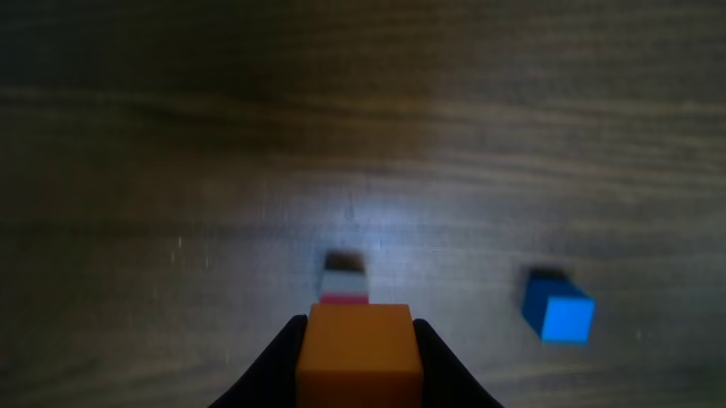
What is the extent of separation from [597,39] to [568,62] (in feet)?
0.06

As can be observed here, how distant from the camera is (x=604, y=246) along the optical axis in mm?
217

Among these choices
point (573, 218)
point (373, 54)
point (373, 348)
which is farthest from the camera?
point (573, 218)

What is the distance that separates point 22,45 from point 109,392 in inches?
8.31

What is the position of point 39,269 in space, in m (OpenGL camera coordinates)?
(-0.189, -0.038, -0.217)

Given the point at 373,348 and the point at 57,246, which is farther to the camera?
the point at 57,246

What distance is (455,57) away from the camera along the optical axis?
0.640 feet

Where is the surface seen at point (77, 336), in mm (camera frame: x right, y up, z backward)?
(-173, -82, -228)

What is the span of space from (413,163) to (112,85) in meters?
0.17

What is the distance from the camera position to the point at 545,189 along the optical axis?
20.9cm

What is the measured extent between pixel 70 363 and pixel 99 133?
5.89 inches

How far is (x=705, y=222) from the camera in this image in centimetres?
21.5

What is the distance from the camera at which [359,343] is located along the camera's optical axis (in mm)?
77

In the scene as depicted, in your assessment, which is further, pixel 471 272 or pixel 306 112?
pixel 471 272

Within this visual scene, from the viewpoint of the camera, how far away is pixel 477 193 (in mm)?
209

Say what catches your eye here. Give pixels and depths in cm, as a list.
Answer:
- orange cube [357,348]: 7.6 cm
- pink cube [344,281]: 21.1 cm
- blue cube [558,312]: 19.8 cm

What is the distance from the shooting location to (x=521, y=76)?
0.20m

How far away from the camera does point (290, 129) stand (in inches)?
7.90
